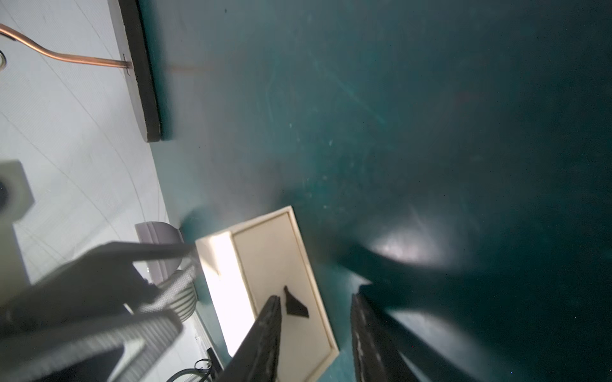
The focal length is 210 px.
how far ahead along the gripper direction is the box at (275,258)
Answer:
Approximately 1.7 cm.
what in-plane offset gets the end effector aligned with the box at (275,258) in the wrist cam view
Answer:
Left by 1.7 cm, up by 1.2 cm.
